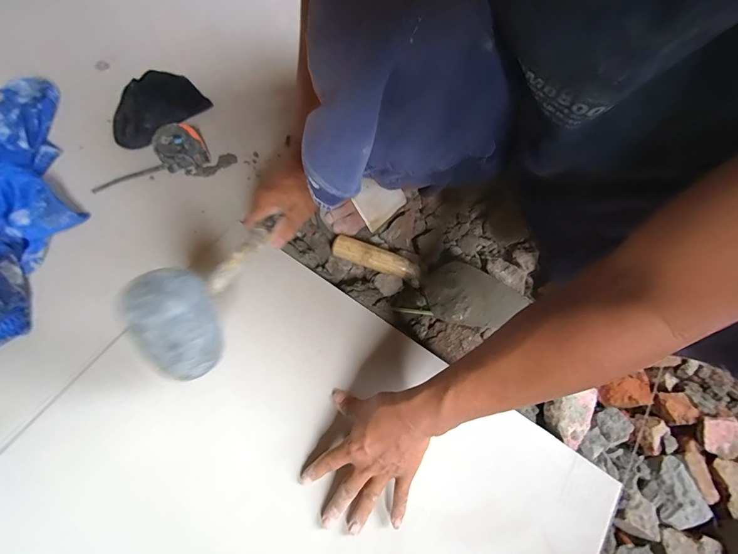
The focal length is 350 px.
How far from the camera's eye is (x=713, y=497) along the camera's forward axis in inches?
17.85

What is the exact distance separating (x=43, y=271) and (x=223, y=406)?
311mm

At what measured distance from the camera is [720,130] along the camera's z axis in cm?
19.5

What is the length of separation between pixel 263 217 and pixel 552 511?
18.29 inches

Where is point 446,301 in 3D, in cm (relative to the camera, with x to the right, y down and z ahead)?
(11.6, 3.7, 52.1)

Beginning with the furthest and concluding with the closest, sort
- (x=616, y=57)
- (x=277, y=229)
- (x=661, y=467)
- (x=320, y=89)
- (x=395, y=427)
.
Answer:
(x=661, y=467) → (x=277, y=229) → (x=395, y=427) → (x=320, y=89) → (x=616, y=57)

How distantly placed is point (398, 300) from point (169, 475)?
0.363m

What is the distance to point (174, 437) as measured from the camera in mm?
415

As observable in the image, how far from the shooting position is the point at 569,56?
0.616 ft

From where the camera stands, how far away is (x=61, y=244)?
48.7 centimetres

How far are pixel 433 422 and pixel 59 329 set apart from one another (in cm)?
46.9

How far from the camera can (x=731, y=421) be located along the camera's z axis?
46.4 cm

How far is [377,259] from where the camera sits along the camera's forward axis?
0.502 meters

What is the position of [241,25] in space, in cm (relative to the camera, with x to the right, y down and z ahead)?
(-31.3, -61.8, 86.3)

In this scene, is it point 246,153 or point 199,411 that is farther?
point 246,153

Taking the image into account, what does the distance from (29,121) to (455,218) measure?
2.273 ft

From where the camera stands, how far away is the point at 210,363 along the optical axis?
29.5cm

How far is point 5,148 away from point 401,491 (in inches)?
28.18

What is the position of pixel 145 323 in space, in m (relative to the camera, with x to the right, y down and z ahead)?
(-0.149, 0.031, 0.234)

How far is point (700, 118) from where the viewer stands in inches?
7.96

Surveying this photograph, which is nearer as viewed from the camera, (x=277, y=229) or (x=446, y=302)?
(x=277, y=229)

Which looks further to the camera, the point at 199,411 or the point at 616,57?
the point at 199,411

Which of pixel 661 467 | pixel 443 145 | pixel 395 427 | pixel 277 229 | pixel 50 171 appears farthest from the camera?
pixel 50 171
